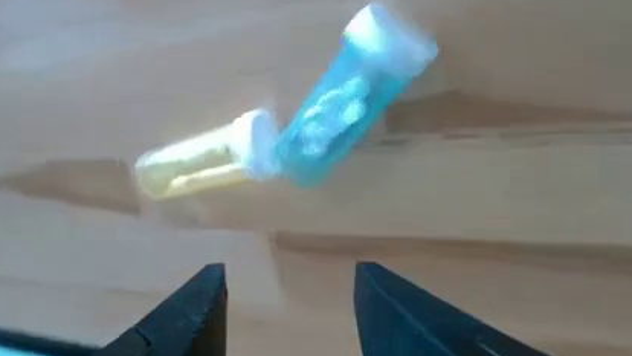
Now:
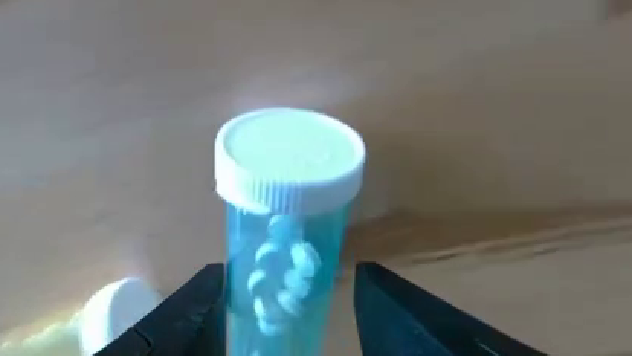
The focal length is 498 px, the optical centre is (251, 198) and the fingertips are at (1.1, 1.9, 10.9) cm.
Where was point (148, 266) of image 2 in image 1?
[274, 104]
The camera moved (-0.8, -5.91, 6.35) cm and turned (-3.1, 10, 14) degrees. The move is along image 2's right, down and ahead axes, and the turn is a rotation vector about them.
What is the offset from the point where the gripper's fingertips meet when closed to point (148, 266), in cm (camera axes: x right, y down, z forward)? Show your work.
Match in image 1: (274, 104)
Lens distortion: small
Without the rotation = (274, 104) rotated by (3.1, -10, -14) degrees = (160, 83)
Shift in y = 83 - 266 = -183 px
Pixels from centre = 83 - 198 = -115 px
Depth = (focal length * move down - pixels from centre * move ahead) / shift = (498 * (-5.91) - (-115) * 6.35) / (-183) = (-2943.18 - (-730.25)) / (-183) = -2212.93 / (-183) = 12.1 cm
Right of the camera = (x - centre x) * depth / focal length = (148 - 251) * 12.1 / 498 = -2.5 cm
Down from the camera = (y - centre y) * depth / focal length = (266 - 198) * 12.1 / 498 = 1.7 cm
From the fingertips = (right, down, depth) - fingertips = (-2.5, 1.7, 12.1) - (1.1, 1.9, 10.9) = (-3.6, -0.2, 1.2) cm
Would closing now pinch that exact spot? maybe
